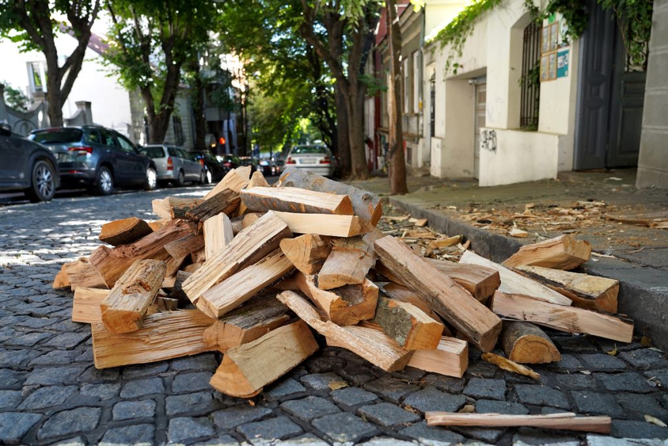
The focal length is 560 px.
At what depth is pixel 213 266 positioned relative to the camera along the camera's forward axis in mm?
3223

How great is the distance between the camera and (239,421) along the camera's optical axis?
2.37 meters

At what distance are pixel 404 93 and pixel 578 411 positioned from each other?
1973 cm

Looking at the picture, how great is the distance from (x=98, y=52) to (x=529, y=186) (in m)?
27.0

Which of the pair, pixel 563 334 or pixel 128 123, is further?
pixel 128 123

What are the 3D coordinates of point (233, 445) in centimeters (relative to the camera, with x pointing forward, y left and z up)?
(220, 40, -87)

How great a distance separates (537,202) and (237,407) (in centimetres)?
548

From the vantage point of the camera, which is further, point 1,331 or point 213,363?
point 1,331

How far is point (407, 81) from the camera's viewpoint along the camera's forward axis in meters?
20.6

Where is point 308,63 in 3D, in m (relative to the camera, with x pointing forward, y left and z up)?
(26.75, 1.20, 7.65)

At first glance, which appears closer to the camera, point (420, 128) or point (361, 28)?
point (361, 28)

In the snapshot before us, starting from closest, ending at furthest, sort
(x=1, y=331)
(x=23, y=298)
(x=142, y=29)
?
(x=1, y=331), (x=23, y=298), (x=142, y=29)

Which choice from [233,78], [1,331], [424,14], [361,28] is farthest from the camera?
[233,78]

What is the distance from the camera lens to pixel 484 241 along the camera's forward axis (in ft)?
17.6

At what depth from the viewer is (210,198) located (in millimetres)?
4172

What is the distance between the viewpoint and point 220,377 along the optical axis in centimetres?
255

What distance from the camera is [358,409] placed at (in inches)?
97.3

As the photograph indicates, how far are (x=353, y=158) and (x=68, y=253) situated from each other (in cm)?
1094

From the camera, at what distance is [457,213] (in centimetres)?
695

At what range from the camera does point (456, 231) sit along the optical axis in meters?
6.14

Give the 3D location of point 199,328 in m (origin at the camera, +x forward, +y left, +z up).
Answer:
(3.09, 0.74, -0.58)

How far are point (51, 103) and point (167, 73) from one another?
295 inches

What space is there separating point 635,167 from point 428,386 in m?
8.06
